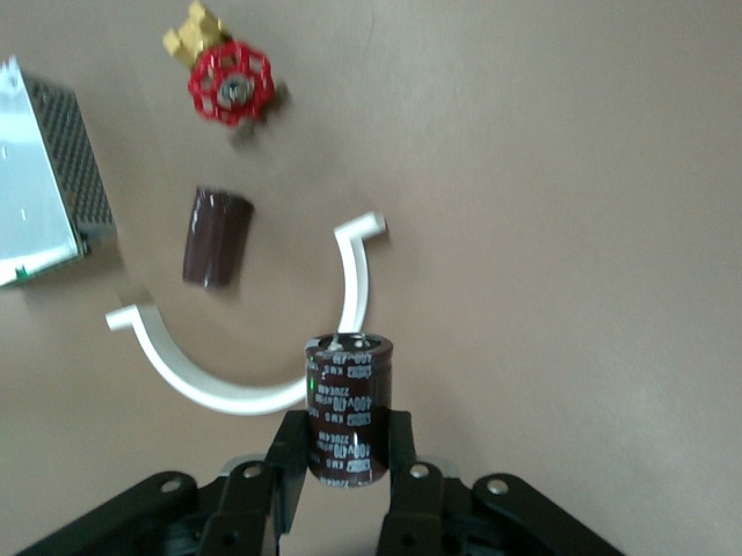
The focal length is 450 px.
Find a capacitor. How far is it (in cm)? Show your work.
Location: (347, 405)
Edges: (348, 333), (348, 487)
Size in pixels = 487 - 333 = 154 px
True size ≈ 5.1 cm
Depth = focal length · true size / size in pixels = 450 · 5.1 / 154 = 14.9 cm
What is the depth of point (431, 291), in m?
0.277
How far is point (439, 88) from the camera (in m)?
0.266
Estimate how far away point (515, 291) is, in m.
0.266
